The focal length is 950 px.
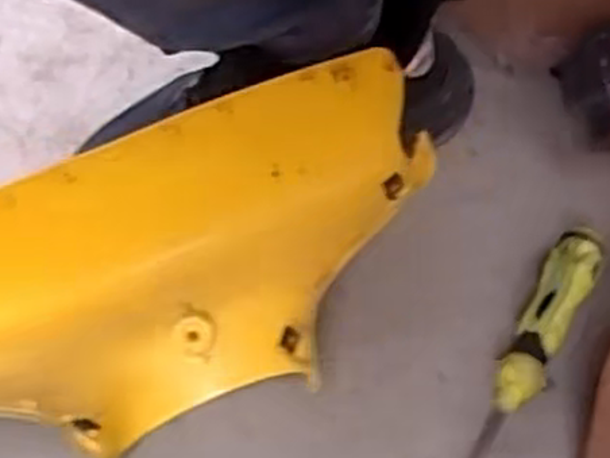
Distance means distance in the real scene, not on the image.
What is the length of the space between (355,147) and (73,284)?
174 millimetres

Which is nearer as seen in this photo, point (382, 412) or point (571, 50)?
point (382, 412)

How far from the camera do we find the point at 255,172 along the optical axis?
57.1 cm

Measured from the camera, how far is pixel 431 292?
0.590m

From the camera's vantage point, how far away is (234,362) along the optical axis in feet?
1.804

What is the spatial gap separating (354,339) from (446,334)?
0.056 meters

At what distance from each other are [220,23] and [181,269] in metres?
0.149

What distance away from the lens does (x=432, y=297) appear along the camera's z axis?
1.929 feet

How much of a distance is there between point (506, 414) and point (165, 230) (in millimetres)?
219

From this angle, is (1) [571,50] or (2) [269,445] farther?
(1) [571,50]

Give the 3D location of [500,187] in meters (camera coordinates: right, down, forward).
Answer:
(0.131, -0.028, 0.632)

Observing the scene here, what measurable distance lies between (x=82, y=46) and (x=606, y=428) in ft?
1.476

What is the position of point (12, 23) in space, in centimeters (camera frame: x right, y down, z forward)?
(-21.4, -15.2, 71.1)

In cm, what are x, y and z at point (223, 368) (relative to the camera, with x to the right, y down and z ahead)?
(-4.5, 7.7, 54.9)

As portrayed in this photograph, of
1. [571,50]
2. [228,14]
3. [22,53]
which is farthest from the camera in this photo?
[22,53]

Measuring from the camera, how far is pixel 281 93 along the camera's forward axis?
1.679 ft

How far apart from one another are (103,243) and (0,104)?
0.184 meters

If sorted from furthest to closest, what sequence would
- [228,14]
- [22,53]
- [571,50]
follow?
1. [22,53]
2. [571,50]
3. [228,14]

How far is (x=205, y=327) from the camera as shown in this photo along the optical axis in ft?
1.786

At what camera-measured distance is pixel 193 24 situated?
49.4 cm

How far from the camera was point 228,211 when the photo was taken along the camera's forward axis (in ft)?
1.873

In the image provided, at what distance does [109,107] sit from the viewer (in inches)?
26.38

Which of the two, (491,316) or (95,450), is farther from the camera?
(491,316)
